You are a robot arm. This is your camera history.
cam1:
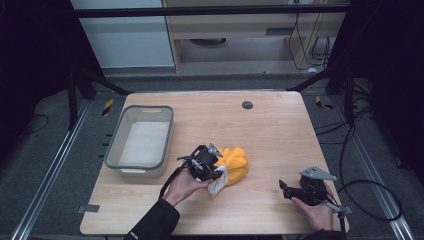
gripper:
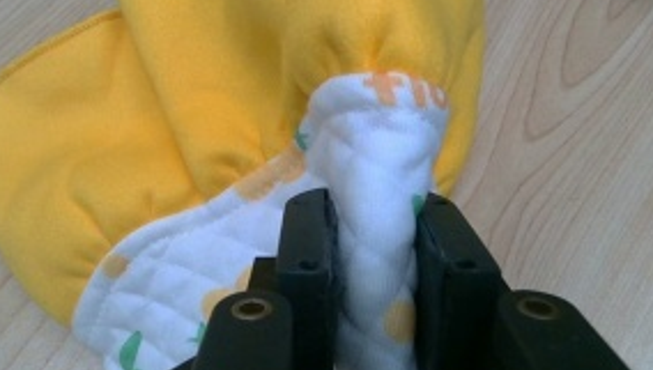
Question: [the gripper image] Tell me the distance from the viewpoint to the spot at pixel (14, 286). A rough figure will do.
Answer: roughly 157mm

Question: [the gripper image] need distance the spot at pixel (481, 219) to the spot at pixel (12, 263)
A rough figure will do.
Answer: roughly 153mm

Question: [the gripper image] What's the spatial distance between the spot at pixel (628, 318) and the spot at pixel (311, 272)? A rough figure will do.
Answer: roughly 148mm

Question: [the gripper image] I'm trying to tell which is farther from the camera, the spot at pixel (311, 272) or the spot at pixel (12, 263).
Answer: the spot at pixel (12, 263)

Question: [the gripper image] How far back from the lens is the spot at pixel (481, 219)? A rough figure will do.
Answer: roughly 178mm

